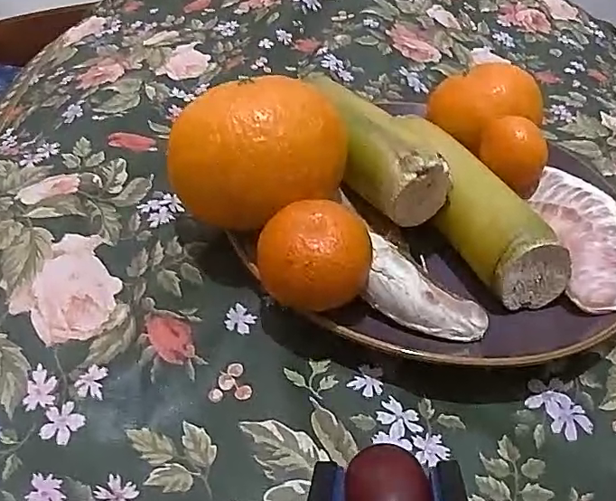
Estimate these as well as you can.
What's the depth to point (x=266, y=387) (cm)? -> 17.9 cm
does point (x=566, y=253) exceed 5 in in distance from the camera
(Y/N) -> Y
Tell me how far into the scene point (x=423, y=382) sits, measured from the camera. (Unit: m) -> 0.187 m
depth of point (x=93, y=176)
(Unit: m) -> 0.246 m
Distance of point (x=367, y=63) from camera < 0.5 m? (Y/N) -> Y
